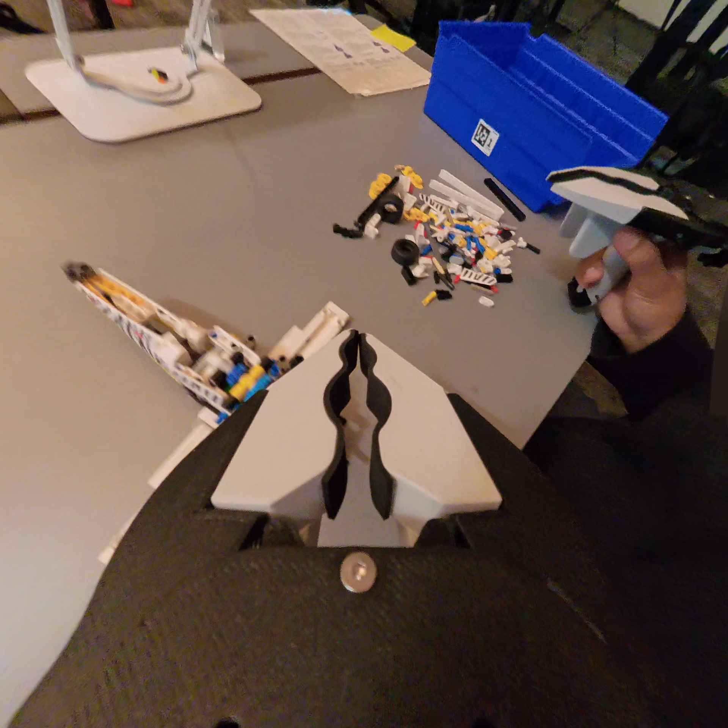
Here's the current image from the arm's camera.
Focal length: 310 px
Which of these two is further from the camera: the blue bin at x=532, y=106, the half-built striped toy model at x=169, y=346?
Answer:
the blue bin
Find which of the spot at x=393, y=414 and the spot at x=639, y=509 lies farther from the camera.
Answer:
the spot at x=639, y=509
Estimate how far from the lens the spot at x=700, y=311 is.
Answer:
~166.4 cm
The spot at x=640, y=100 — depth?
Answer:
~44.2 cm
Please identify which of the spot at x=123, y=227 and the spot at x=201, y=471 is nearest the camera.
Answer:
the spot at x=201, y=471
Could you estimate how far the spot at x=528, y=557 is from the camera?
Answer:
~5.6 cm
